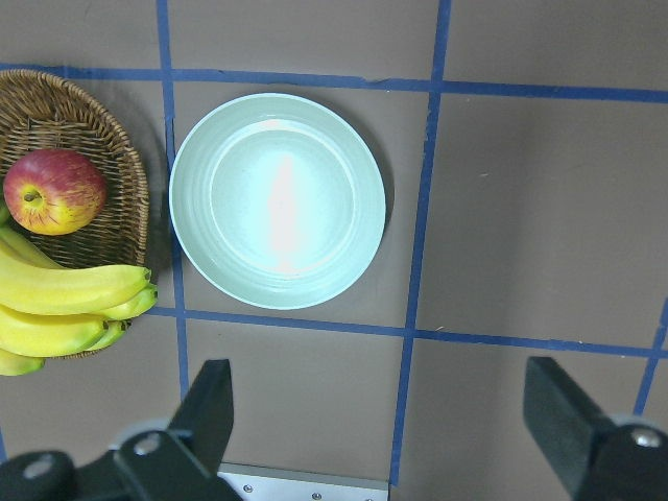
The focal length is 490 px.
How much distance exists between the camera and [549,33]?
1.298ft

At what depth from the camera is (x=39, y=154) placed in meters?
0.411

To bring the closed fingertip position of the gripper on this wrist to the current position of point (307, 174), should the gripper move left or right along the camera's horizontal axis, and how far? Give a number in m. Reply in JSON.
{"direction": "left", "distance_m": 0.043}

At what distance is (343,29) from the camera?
409 mm

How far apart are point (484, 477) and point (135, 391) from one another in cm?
40.0

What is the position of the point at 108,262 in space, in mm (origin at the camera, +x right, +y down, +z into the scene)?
(-234, 14, 487)

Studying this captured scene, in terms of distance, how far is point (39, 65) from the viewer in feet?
1.453

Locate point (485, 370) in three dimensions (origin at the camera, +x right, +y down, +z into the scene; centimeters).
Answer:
(14.6, 12.3, 49.6)

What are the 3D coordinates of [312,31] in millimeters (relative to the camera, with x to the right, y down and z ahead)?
(-25, -183, 412)

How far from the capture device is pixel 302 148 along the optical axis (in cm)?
43.5

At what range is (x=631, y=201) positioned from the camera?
43.1cm

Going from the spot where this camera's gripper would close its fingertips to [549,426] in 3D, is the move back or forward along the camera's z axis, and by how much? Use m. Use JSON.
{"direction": "back", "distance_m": 0.033}

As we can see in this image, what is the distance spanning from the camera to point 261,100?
16.22 inches

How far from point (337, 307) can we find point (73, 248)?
270 millimetres

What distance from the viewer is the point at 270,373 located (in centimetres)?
52.2

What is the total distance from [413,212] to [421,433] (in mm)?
246

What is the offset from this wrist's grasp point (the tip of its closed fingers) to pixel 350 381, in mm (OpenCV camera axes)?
(-3, 101, 357)

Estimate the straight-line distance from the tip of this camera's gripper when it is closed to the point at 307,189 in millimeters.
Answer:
306

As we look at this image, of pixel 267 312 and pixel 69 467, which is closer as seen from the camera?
pixel 69 467

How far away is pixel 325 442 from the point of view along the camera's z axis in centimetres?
54.3

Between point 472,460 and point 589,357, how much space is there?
16.9 cm

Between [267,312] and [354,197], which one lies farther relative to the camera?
[267,312]

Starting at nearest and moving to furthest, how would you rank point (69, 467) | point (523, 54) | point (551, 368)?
point (69, 467) < point (551, 368) < point (523, 54)

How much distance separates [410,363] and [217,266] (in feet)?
0.714

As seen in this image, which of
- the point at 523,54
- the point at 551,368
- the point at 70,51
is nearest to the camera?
the point at 551,368

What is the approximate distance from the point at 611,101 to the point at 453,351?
0.876ft

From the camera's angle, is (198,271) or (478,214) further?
(198,271)
